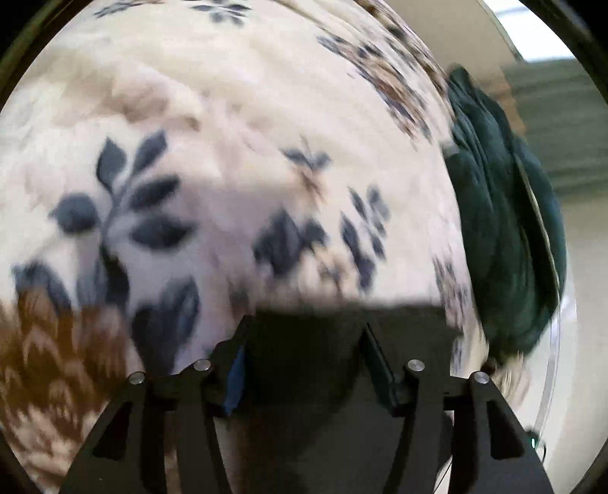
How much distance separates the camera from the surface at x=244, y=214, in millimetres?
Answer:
110 mm
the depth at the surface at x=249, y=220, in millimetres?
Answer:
112 mm
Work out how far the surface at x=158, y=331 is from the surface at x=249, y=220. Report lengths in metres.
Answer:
0.067 m
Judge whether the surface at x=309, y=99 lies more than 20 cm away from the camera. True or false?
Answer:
false
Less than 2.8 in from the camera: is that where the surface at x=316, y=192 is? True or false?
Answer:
false
